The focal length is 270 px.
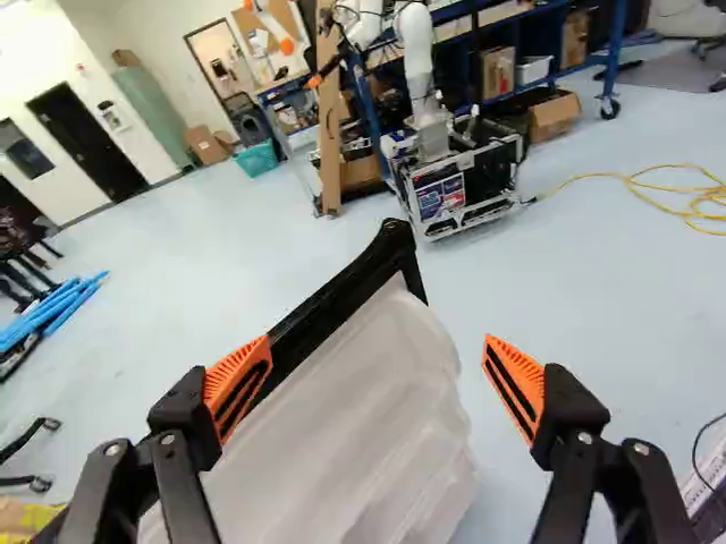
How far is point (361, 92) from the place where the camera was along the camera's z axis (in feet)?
5.513

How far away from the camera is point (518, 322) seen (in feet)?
3.500

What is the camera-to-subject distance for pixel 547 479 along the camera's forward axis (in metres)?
0.700

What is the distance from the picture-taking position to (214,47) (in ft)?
17.118

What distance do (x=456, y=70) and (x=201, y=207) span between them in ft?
10.973

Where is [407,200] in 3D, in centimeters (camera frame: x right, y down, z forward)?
(18.2, -44.8, 145.9)

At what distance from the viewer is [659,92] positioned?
2.091 metres

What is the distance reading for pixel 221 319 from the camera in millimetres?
1620

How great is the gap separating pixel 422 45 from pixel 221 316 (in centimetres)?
172.2

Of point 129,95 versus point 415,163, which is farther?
point 129,95

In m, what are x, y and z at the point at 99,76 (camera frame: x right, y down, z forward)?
(-4.866, -3.666, 4.562)

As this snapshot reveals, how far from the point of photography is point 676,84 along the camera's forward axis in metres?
2.107

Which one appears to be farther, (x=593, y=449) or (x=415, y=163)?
(x=415, y=163)

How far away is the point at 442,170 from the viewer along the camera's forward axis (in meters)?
1.290

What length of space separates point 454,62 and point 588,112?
1.270m

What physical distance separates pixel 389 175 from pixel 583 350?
1618 millimetres

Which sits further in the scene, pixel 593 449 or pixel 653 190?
pixel 653 190

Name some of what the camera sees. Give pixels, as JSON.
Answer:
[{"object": "yellow cable", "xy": [670, 187]}, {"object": "door", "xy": [351, 436]}]
